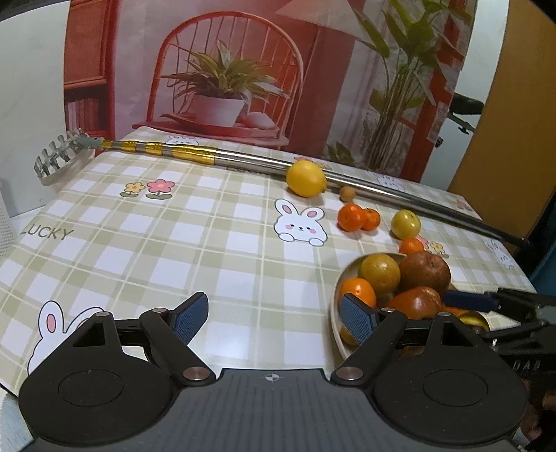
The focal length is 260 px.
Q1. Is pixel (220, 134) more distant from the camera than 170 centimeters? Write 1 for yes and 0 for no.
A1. 0

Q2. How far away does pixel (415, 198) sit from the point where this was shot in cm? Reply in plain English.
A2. 43.3 centimeters from the camera.

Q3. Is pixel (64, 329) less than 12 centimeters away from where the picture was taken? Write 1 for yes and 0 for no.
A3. 0

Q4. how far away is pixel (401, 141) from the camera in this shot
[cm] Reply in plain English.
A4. It's about 71.7 centimeters away.

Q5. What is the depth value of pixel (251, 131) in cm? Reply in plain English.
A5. Estimated at 69.6 centimeters.

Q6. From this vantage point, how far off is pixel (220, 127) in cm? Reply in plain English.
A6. 67.8 centimeters or so.

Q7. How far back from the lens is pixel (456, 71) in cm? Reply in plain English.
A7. 54.8 centimeters or so.

